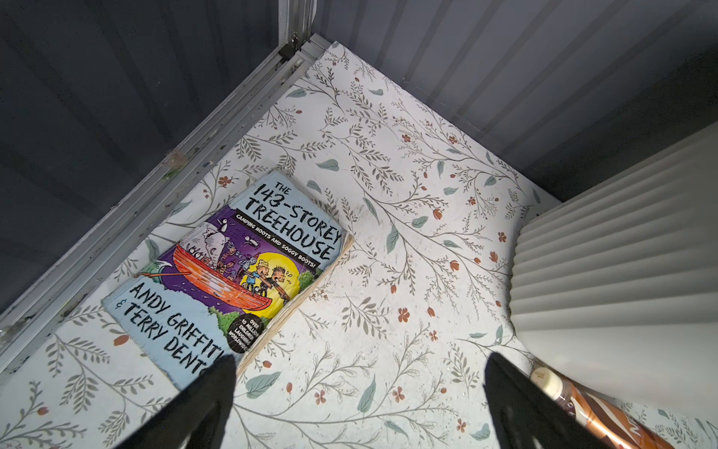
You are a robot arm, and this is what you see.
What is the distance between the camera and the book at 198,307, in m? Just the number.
0.23
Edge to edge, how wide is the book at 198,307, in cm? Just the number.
13
